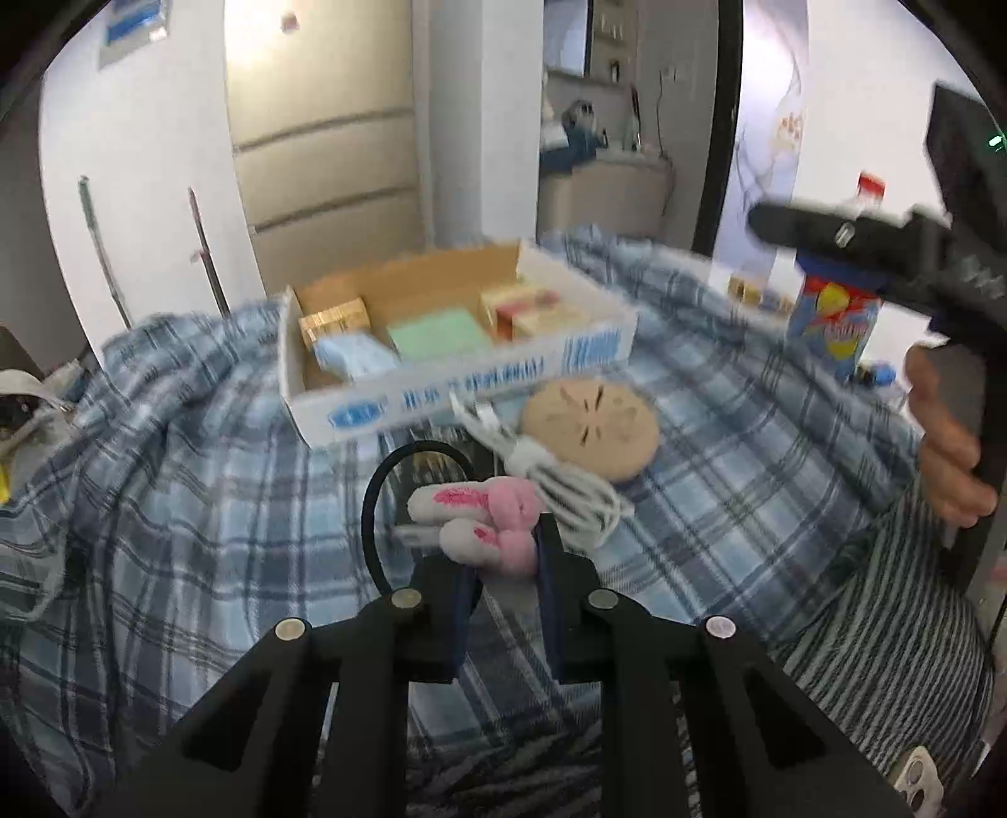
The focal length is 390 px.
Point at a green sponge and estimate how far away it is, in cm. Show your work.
Position in the image: (445, 333)
Edge pixels: (394, 344), (479, 326)
Size in the image = √((479 - 394)² + (344 - 326)²) = 87 px
True size ≈ 6.9 cm
Depth = focal length · true size / size in the image = 390 · 6.9 / 87 = 30.9 cm
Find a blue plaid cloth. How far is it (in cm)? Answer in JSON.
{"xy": [201, 526], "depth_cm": 16.5}
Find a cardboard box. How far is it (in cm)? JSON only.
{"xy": [330, 413], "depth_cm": 19.8}
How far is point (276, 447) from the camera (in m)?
0.218
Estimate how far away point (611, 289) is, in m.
0.363
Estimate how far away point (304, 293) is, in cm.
30.5
